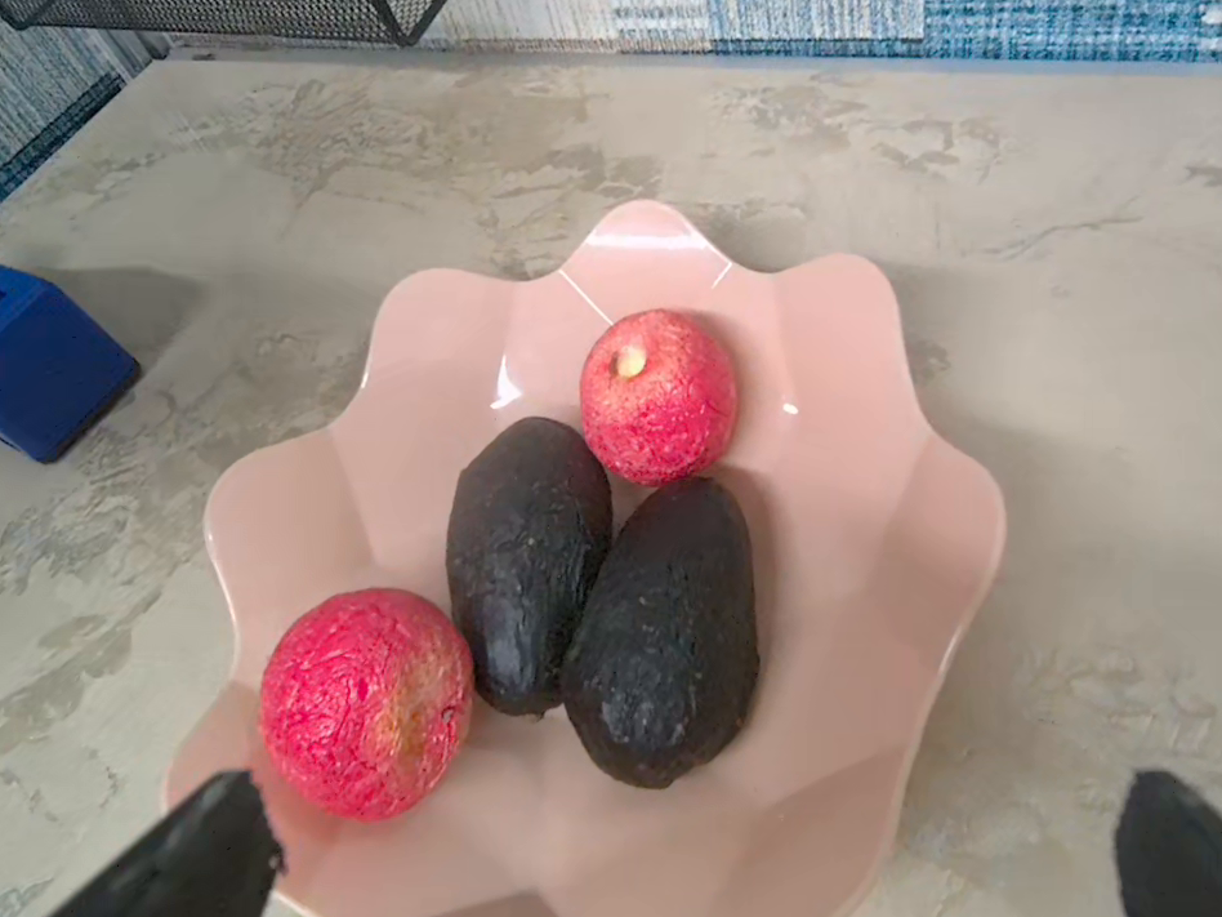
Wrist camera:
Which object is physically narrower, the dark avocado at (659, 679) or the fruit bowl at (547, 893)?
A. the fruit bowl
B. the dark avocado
B
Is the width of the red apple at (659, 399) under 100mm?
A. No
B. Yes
B
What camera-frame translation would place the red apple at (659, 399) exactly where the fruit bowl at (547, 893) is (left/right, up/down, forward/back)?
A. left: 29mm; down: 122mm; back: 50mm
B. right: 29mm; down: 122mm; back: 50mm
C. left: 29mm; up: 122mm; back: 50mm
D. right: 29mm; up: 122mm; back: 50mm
A
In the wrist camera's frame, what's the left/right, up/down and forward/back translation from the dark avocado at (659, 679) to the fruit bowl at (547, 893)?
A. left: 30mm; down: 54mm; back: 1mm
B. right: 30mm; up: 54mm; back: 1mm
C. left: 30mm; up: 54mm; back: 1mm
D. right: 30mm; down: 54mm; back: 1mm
A
